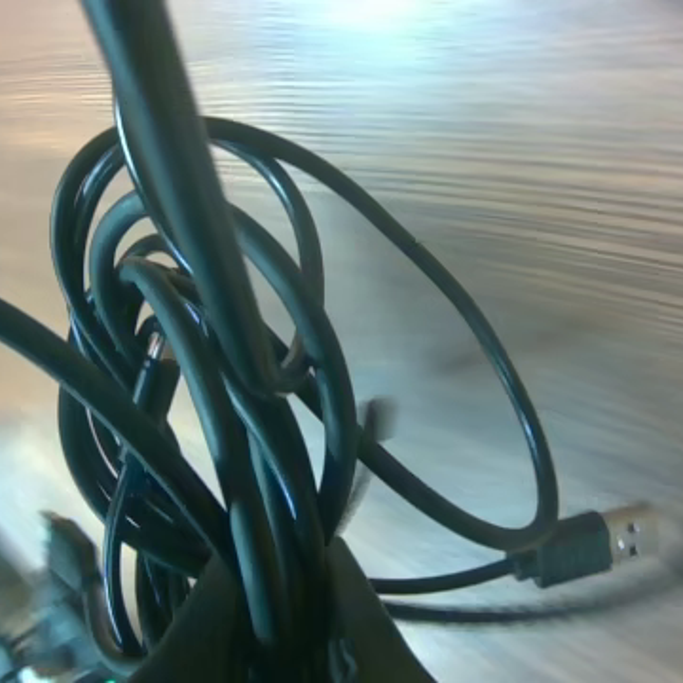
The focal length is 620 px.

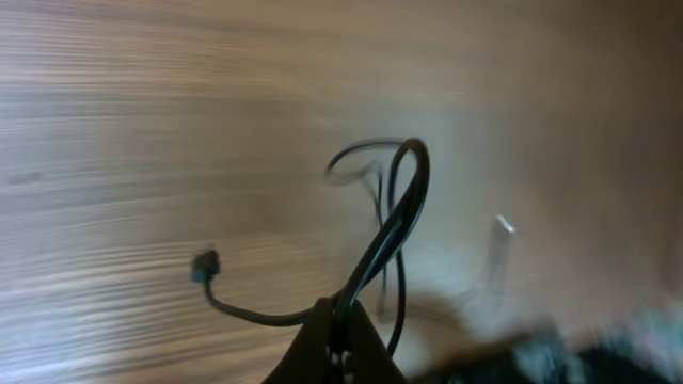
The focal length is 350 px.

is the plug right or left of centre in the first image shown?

Right.

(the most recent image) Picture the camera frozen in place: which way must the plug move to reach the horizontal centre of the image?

Right.

